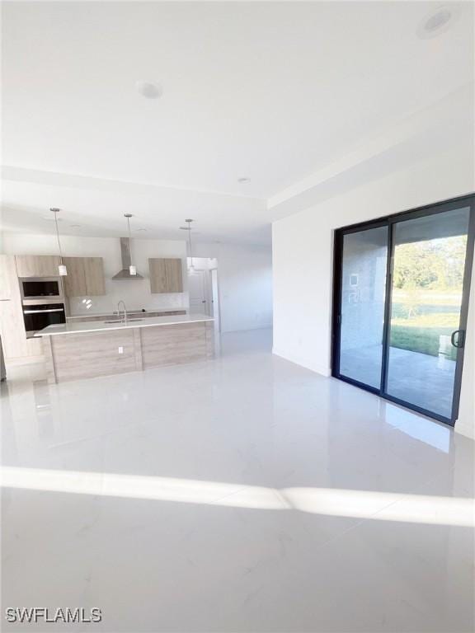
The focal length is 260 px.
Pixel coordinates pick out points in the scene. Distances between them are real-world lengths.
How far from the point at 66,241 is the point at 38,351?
2653 millimetres

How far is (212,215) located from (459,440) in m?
4.54

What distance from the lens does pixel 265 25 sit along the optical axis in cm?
139

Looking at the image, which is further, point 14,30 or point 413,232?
point 413,232

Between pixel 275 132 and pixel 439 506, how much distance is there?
127 inches

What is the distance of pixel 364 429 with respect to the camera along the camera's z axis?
9.02ft

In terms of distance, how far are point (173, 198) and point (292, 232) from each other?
7.10 feet

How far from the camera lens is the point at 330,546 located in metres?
1.53

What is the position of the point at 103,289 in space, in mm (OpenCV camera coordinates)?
(-3227, -645, 6312)

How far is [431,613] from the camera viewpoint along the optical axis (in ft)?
4.00

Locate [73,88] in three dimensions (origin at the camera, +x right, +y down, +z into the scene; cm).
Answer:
(-113, -158, 181)

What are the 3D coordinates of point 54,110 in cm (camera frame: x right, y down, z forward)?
(-142, -160, 204)

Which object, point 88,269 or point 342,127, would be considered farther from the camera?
point 88,269

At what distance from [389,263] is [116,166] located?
11.4 ft

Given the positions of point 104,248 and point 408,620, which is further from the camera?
point 104,248

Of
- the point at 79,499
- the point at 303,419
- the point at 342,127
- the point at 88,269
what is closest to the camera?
the point at 79,499

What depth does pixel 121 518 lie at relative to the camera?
174 cm

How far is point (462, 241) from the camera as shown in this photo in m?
2.60

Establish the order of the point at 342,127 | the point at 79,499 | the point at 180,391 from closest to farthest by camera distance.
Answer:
1. the point at 79,499
2. the point at 342,127
3. the point at 180,391

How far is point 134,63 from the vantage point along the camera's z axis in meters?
1.61

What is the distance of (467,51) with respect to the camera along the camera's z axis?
156 centimetres

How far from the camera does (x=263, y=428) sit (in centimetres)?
279

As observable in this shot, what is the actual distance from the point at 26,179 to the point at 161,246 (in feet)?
13.7
